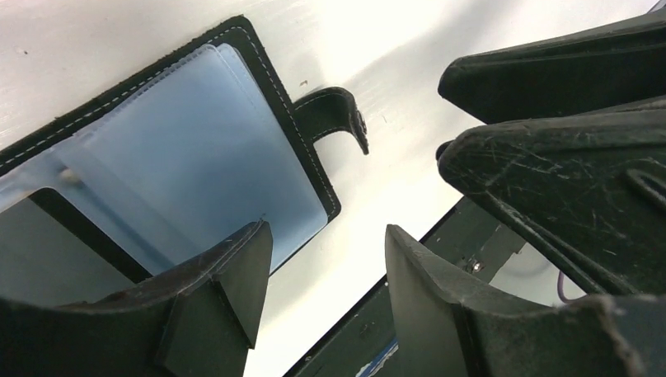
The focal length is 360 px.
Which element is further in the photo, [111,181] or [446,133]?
[446,133]

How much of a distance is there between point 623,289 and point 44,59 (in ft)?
0.54

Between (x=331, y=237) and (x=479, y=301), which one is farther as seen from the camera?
(x=331, y=237)

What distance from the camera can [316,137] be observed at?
0.17m

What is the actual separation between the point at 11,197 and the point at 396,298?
12.0cm

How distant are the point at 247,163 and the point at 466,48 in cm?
16.0

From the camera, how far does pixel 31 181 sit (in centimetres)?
10.7

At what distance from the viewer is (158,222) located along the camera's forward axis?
130 mm

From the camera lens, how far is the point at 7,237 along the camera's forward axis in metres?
0.10

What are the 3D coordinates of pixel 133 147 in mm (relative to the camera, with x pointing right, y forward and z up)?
(-67, 120, 14)

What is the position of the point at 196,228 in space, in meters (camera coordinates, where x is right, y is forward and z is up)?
(-0.053, 0.140, -0.015)

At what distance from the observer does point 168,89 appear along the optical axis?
12.2cm

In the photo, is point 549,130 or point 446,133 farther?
point 446,133

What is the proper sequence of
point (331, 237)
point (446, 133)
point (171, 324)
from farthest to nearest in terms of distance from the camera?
1. point (446, 133)
2. point (331, 237)
3. point (171, 324)

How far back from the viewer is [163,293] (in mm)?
75

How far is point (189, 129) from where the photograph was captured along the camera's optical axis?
12.8 cm

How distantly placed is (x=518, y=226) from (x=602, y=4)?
36.6 cm

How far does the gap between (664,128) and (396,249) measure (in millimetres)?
71

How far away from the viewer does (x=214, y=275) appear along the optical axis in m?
0.09

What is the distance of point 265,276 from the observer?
0.14m

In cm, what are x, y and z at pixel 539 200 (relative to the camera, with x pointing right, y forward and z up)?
(4.7, 8.0, -0.3)

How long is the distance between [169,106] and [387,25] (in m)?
0.11

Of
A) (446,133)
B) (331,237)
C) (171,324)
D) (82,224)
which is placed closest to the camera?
(171,324)
